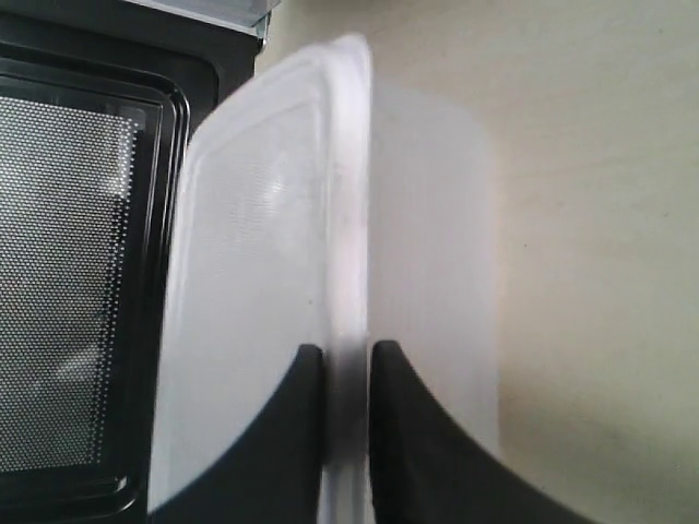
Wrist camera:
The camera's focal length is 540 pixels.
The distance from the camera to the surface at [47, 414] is 319 millimetres.
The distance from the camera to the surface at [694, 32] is 118 millimetres.
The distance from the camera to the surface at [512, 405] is 155 millimetres.
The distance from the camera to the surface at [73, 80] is 303 millimetres.
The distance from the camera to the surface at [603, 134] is 136 millimetres.
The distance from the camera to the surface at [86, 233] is 317 millimetres.
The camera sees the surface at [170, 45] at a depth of 317 millimetres.
